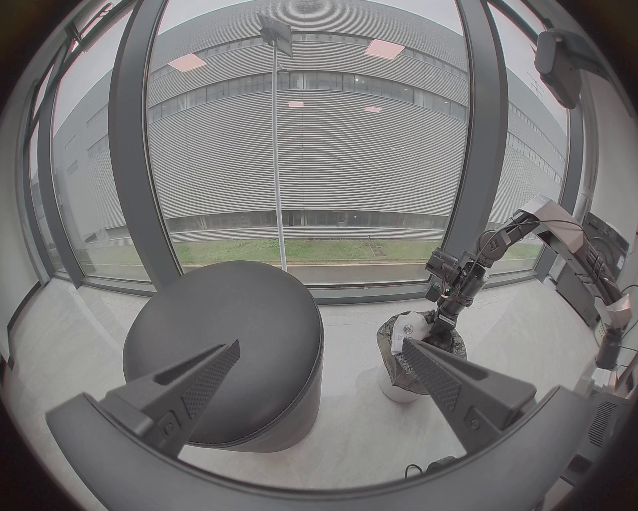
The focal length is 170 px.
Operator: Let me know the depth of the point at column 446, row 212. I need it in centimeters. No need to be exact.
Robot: Roughly 71cm
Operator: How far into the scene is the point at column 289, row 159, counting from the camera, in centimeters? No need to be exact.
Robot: Roughly 59cm
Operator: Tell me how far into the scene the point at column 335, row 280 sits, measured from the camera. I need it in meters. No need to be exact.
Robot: Roughly 0.88m
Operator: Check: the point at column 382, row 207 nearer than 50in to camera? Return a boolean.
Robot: True
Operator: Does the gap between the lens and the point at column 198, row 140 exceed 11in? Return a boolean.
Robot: True
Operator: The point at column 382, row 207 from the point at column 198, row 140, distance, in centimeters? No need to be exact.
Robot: Roughly 81cm
